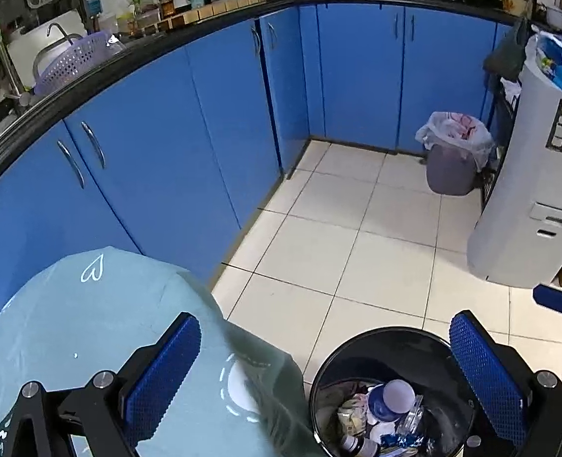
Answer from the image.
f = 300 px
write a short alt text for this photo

A gripper's view of a kitchen with blue cabinets, pale floor tiles and an open bin with rubbish in it.

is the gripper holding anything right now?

no, nothing between the fingers

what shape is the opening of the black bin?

It's round.

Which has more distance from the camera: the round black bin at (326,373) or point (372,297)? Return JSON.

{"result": "point (372,297)"}

